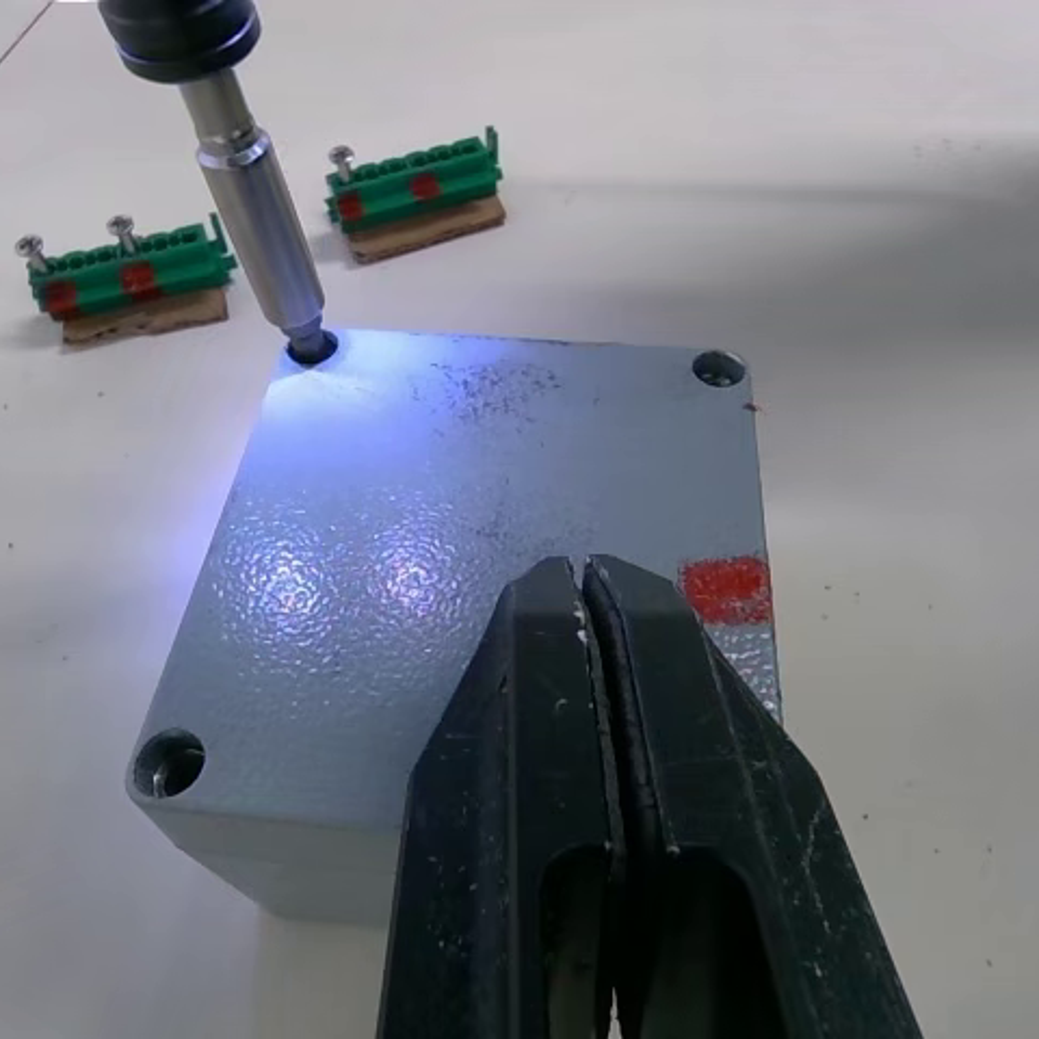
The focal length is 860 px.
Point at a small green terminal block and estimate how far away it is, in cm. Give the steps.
Pixel: (382, 193)
Endpoints: (330, 197), (497, 164)
Span in pixels = √((497 - 330)² + (197 - 164)²) = 170 px
Real span ≈ 4.7 cm
Depth = focal length · real span / span in pixels = 860 · 4.7 / 170 = 23.8 cm
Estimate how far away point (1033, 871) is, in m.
0.141
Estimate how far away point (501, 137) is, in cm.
27.4
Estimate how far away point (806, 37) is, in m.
0.314
